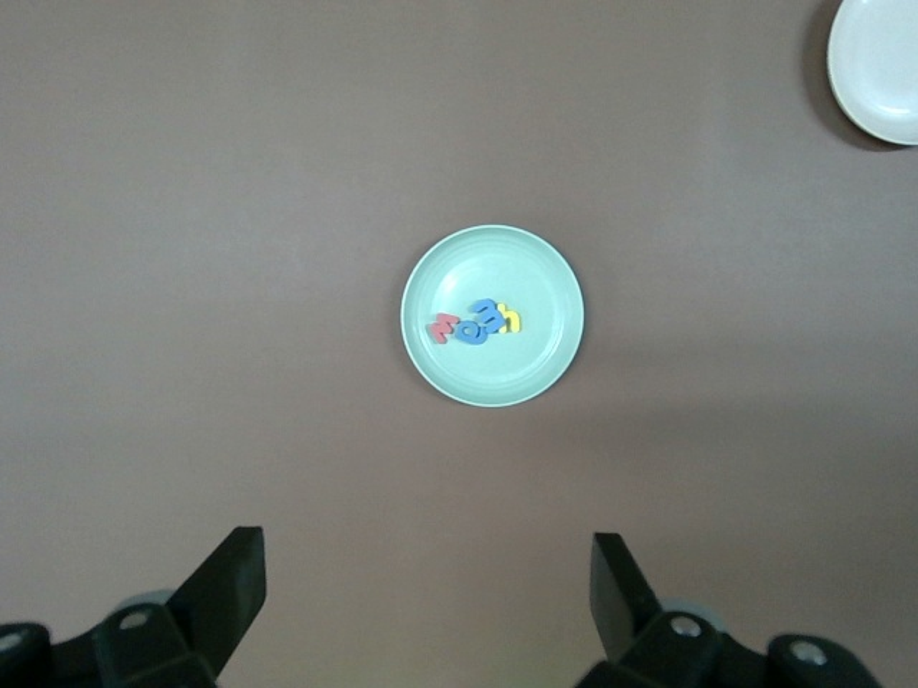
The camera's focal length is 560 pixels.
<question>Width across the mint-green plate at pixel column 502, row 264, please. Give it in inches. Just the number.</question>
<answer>7.9</answer>
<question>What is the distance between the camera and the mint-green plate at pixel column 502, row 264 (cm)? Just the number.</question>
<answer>62.2</answer>
